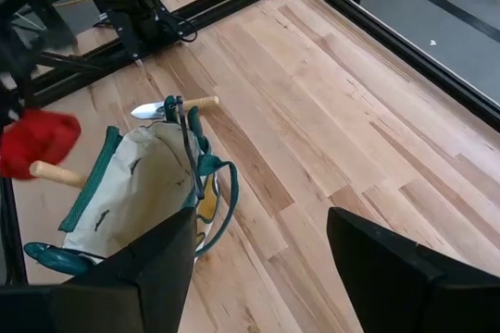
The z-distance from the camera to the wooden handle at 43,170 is 0.310m.
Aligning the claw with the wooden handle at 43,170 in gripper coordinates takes 0.216m left and 0.057m down.
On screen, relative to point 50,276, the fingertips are higher.
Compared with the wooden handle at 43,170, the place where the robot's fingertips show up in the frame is lower.
